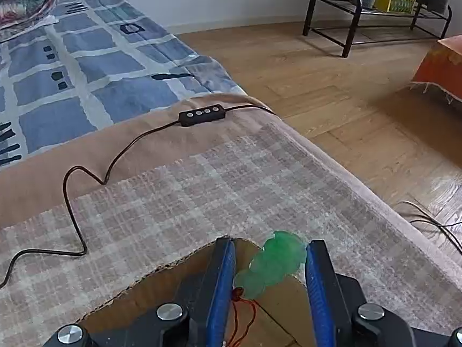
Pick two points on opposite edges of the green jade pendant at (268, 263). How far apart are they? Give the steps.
Physical size ≈ 1.4 cm
Edges: (257, 253), (285, 278)
Size in the image = sqrt((285 - 257)^2 + (278 - 253)^2) = 38 px
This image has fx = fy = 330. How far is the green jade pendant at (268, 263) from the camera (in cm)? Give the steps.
Depth = focal length * physical size / size in the image = 330 * 1.4 / 38 = 12.2 cm
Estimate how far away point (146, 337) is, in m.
0.068
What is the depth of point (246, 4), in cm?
172.6
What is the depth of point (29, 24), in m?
0.694
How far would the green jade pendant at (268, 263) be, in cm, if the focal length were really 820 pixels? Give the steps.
Depth = focal length * physical size / size in the image = 820 * 1.4 / 38 = 30.2 cm
